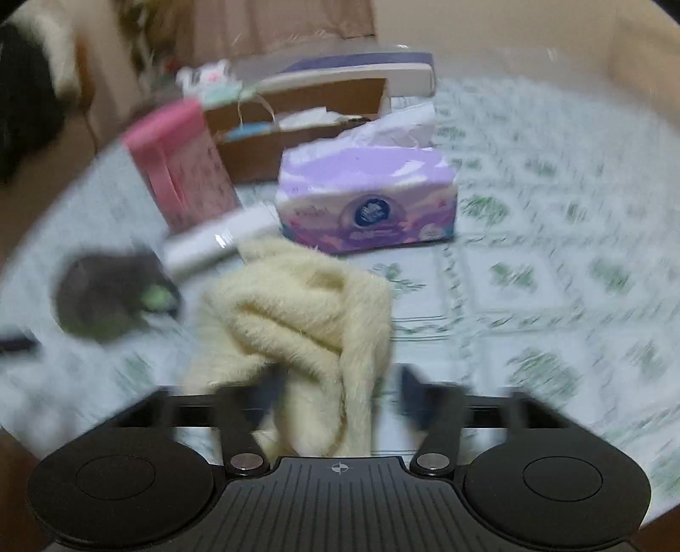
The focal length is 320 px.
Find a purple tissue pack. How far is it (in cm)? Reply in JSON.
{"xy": [345, 200], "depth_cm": 22.7}
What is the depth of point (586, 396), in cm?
14.7
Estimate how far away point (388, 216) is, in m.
0.236
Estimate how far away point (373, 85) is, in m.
0.423
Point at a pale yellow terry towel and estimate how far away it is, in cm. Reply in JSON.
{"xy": [303, 309], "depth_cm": 14.3}
